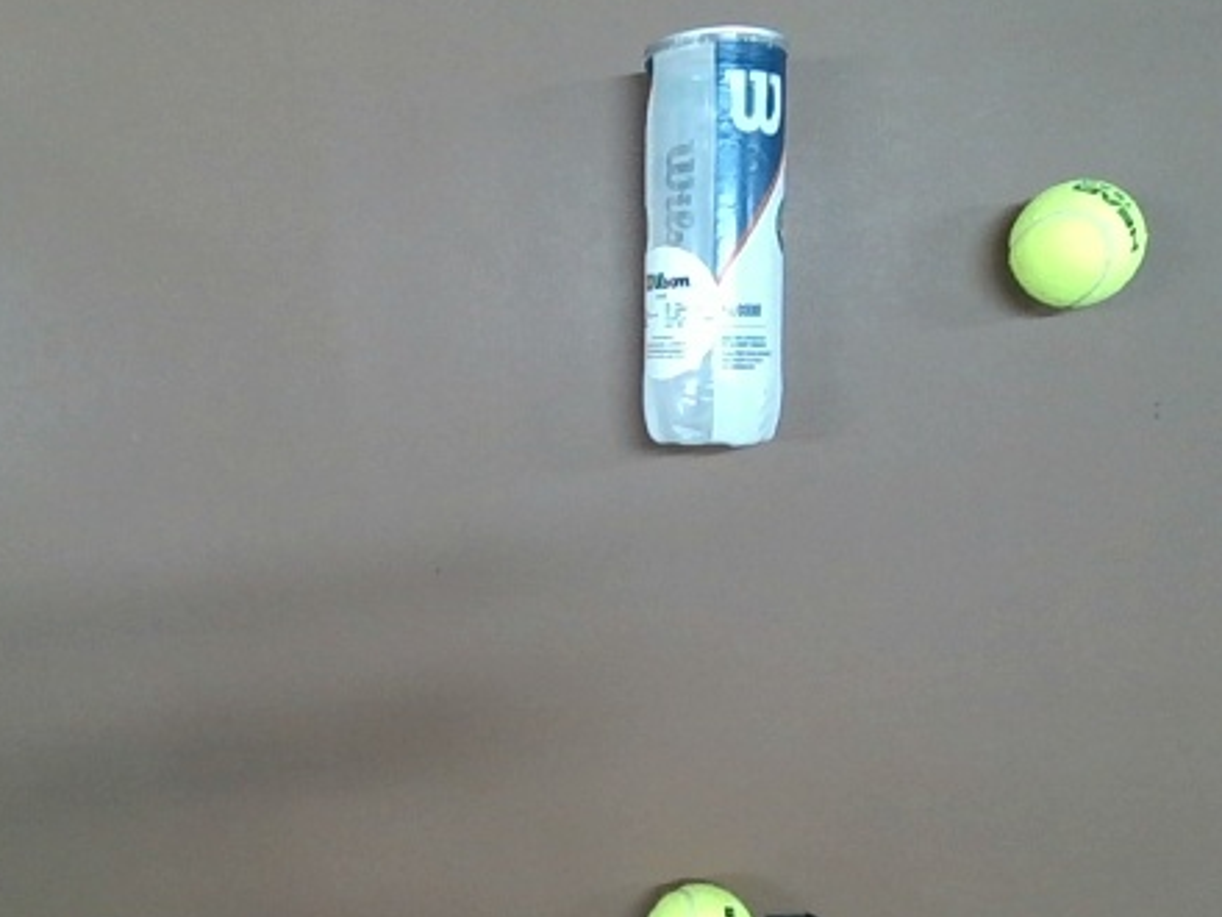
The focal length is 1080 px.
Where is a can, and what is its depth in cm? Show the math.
Position in the image: (715, 129)
Opposite edges: (712, 443), (715, 29)
Apparent span = sqrt((715 - 712)^2 + (443 - 29)^2) = 414 px
Physical span ≈ 20.9 cm
Depth = focal length * physical span / apparent span = 1080 * 20.9 / 414 = 54.5 cm
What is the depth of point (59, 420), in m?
0.647
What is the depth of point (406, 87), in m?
0.610
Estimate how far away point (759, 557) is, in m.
0.645
